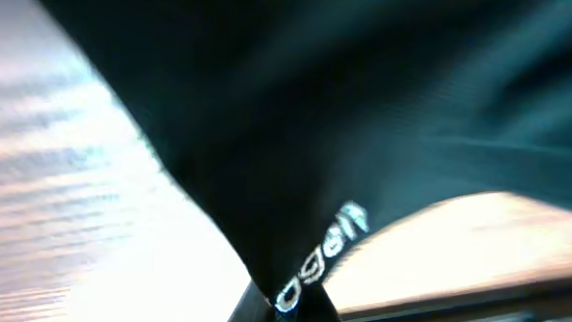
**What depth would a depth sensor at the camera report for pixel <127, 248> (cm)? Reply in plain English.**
Depth: 12.3 cm.

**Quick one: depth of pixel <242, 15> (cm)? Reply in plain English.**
It's roughly 6.7 cm from the lens.

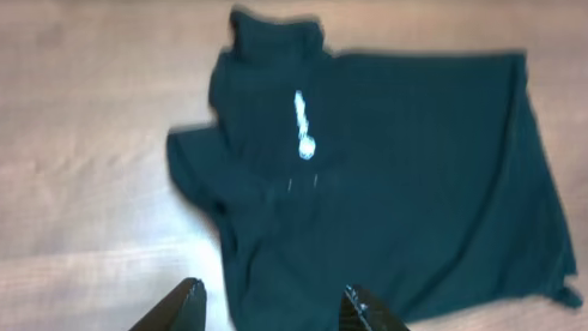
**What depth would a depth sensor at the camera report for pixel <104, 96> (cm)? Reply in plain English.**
Depth: 52.5 cm.

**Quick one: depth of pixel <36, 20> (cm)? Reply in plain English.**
It's roughly 52.9 cm from the lens.

